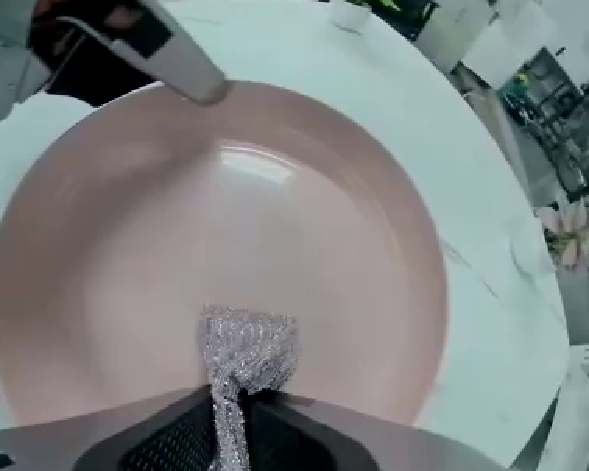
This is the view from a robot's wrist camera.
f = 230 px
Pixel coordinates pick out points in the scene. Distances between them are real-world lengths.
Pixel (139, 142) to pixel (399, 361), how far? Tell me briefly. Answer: The distance is about 22.3 centimeters.
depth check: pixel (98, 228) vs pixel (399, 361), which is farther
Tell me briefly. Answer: Pixel (399, 361) lies farther out.
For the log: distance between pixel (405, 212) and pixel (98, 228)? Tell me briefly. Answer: About 20.1 centimeters, straight-line.
